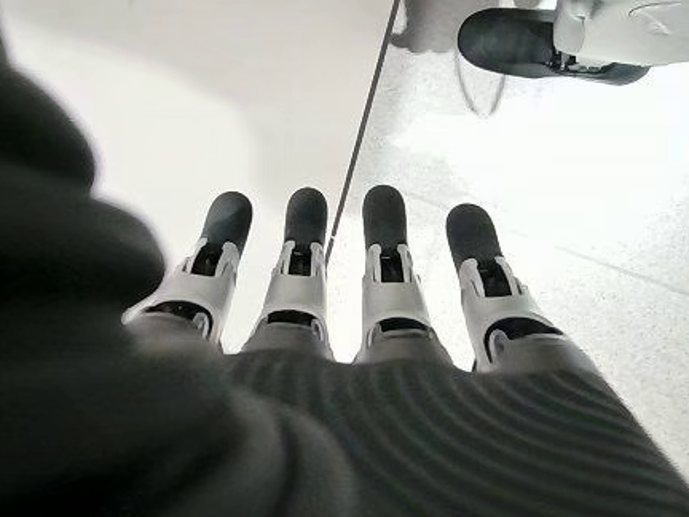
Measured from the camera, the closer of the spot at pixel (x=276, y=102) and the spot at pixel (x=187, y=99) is the spot at pixel (x=187, y=99).
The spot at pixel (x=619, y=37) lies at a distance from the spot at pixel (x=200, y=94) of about 24 cm.
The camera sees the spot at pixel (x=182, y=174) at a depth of 26 cm.
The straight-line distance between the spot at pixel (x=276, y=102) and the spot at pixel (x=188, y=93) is 9 cm.
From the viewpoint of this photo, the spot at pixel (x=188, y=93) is 23 cm away.
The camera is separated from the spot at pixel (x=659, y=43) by 26 cm.
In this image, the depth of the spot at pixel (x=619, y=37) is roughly 27 cm.
